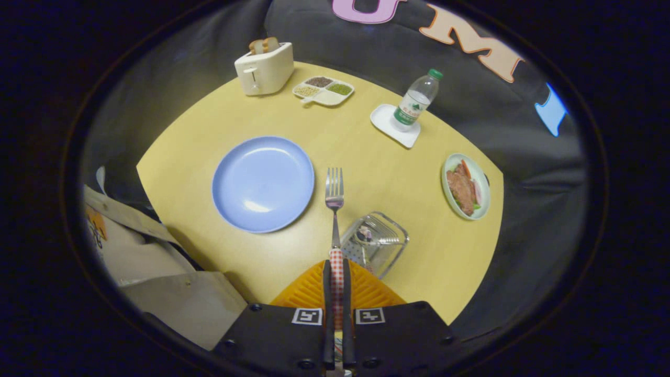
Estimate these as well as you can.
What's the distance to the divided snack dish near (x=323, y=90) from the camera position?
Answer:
The divided snack dish near (x=323, y=90) sits about 41 cm away.
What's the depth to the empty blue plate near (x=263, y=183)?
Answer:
The camera is 31 cm from the empty blue plate near (x=263, y=183).
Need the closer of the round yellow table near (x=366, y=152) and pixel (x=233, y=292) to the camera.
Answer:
Going with pixel (x=233, y=292).
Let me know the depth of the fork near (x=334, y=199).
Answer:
Looks like 21 cm.
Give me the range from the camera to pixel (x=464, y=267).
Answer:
About 31 cm.
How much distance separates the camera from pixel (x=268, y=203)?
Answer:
It's roughly 31 cm from the lens.
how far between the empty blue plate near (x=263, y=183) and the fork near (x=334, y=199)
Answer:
They're about 18 cm apart.
